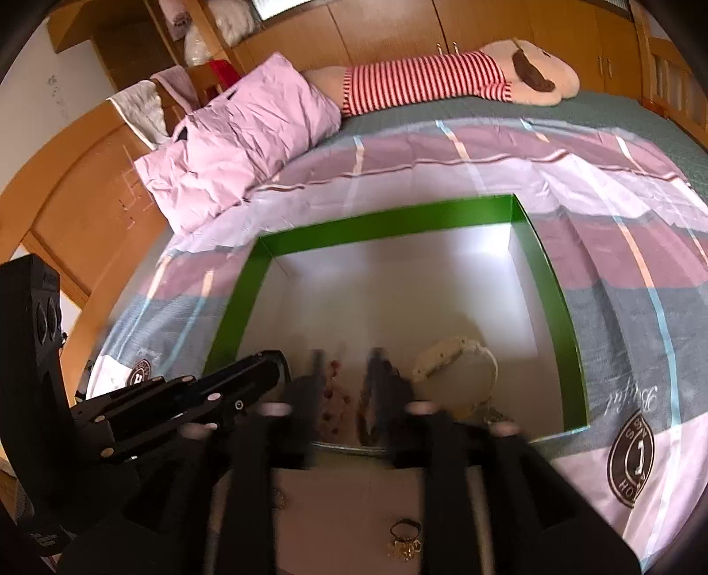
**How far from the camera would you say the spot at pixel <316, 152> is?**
59.6 centimeters

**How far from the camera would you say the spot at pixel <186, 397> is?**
11.8 centimeters

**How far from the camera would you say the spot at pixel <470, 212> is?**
23.2 centimeters

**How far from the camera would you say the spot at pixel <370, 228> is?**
26.6 centimeters

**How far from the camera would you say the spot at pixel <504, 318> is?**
21.6 centimeters

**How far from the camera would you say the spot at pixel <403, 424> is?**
7.7 centimeters

